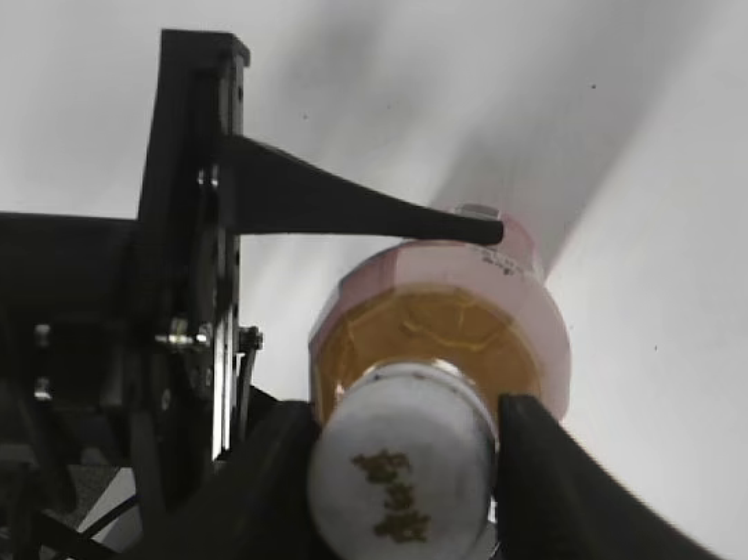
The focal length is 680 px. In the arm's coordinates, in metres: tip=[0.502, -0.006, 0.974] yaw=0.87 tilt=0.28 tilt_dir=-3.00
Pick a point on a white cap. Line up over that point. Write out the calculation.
White cap: at (404, 452)
Spot straight below the gripper: (405, 448)
Gap right in the image ≈ 0.004 m
Gap up in the image ≈ 0.009 m
Image right, in the arm's axes = (cos(yaw), sin(yaw)) = (cos(0.87), sin(0.87)) = (0.645, 0.764)
Image up, in the arm's axes = (-sin(yaw), cos(yaw)) = (-0.764, 0.645)
Move = gap right × image right + gap up × image up = 0.004 × (0.645, 0.764) + 0.009 × (-0.764, 0.645) = (-0.004, 0.009) m
Goal = tip + move = (0.502, -0.006) + (-0.004, 0.009) = (0.498, 0.003) m
Length of the move = √((-0.004)² + 0.009²) = 0.010 m
Lined up already (within 0.02 m)? 0.010 < 0.02, so yes
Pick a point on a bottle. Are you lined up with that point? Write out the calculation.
Bottle: at (438, 328)
Spot straight below the gripper: (405, 448)
Gap right in the image ≈ 0.003 m
Gap up in the image ≈ 0.017 m
Image right, in the arm's axes = (cos(yaw), sin(yaw)) = (cos(0.87), sin(0.87)) = (0.645, 0.764)
Image up, in the arm's axes = (-sin(yaw), cos(yaw)) = (-0.764, 0.645)
Move = gap right × image right + gap up × image up = 0.003 × (0.645, 0.764) + 0.017 × (-0.764, 0.645) = (-0.011, 0.013) m
Goal = tip + move = (0.502, -0.006) + (-0.011, 0.013) = (0.491, 0.007) m
Length of the move = √((-0.011)² + 0.013²) = 0.017 m
Lined up (within 0.02 m)? 0.017 < 0.02, so yes
